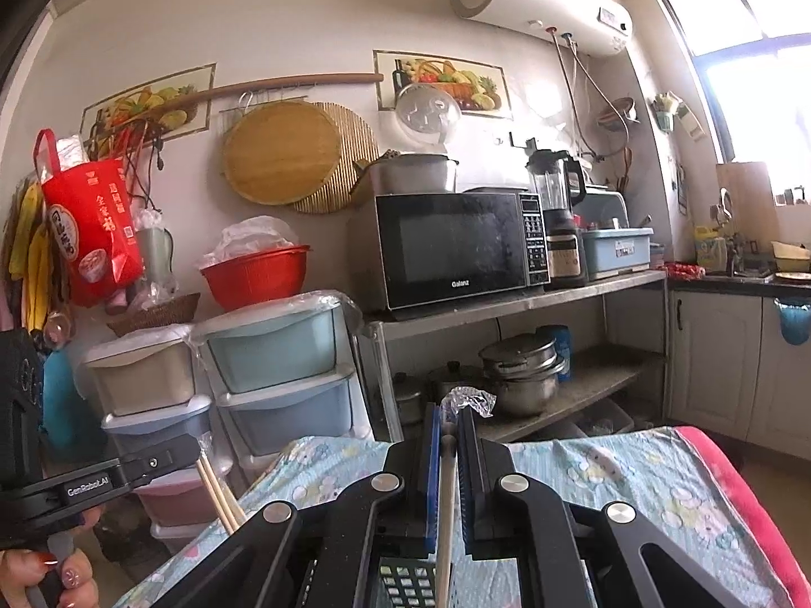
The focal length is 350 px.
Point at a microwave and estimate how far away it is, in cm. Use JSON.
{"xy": [414, 248], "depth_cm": 75.1}
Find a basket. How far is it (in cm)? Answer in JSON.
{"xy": [273, 273], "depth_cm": 67.2}
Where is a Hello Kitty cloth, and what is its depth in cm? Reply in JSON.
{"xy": [670, 474], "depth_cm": 39.4}
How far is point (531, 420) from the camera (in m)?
0.942
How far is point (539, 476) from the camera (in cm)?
47.2
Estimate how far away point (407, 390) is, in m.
1.038
